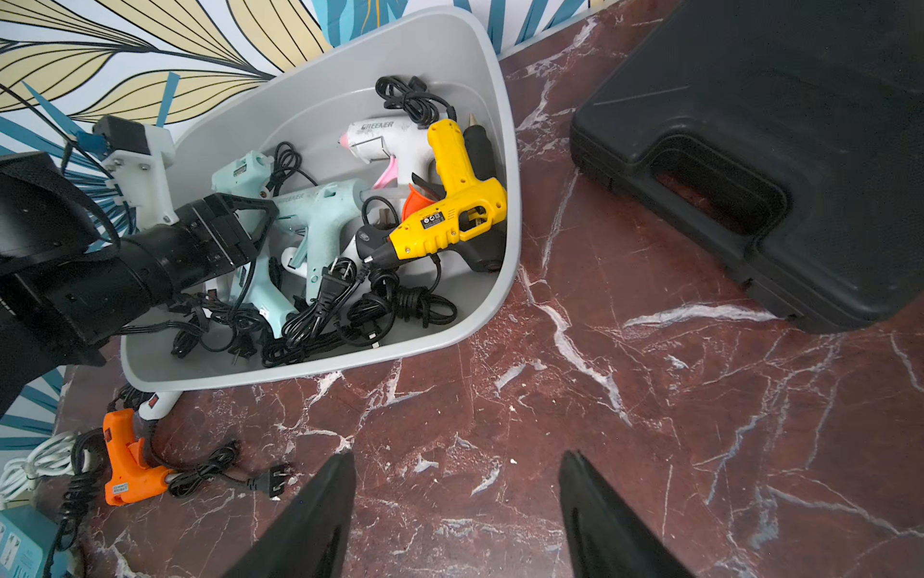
Suppose the plug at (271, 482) and a cup placed at the exact middle of the image trade positions. Which way does the cup travel, left or right?
1: left 2: right
1
Would someone who claims the black case at (762, 107) lies left of the image centre be mistaken?
1: yes 2: no
1
Judging by the camera image, is 'the gripper is not to the right of the plug' false or true?
1: false 2: true
1
